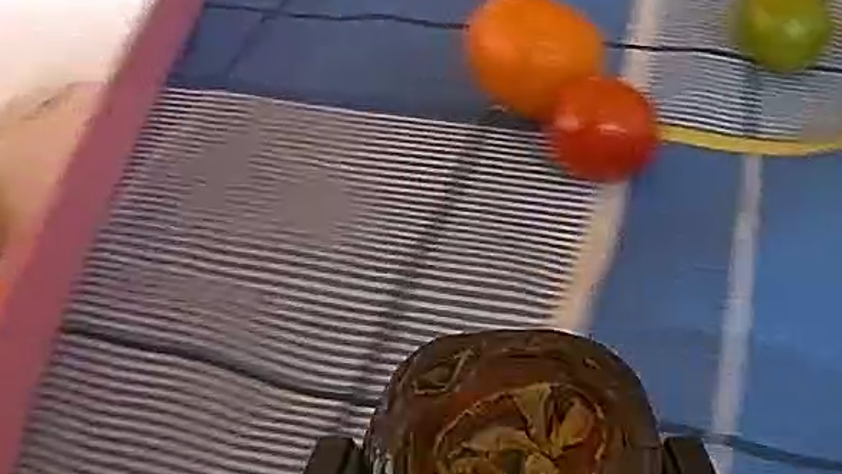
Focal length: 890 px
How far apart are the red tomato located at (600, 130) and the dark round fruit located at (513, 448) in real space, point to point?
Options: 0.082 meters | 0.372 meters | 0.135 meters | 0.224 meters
0.135 meters
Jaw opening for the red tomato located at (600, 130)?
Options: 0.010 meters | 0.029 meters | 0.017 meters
0.029 meters
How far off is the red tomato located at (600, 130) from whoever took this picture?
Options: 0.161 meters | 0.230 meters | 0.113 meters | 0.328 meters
0.230 meters
